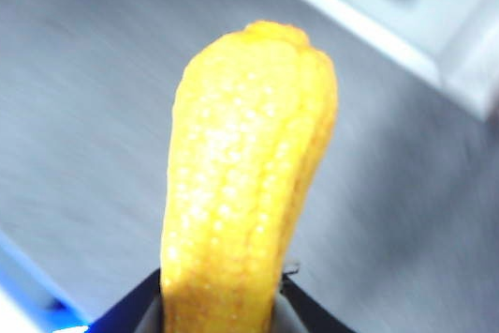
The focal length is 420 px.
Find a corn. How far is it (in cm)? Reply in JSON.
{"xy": [243, 200], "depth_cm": 9.2}
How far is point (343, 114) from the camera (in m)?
0.283
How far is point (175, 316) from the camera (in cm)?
10.5
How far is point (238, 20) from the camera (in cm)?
29.8
